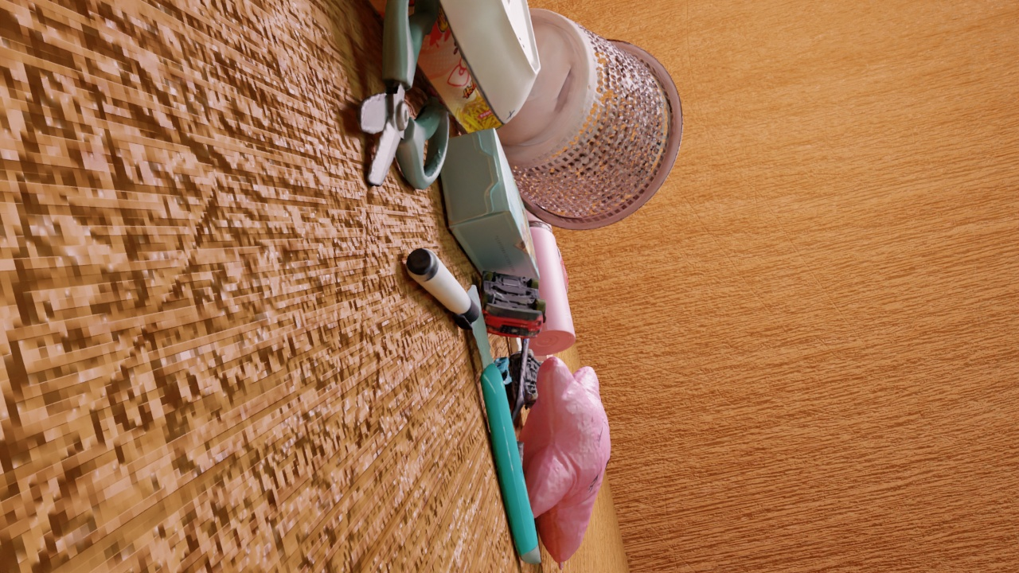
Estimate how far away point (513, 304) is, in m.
0.57
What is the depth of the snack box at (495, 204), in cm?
62.9
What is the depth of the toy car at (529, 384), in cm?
69.2
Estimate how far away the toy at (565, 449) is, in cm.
64.6
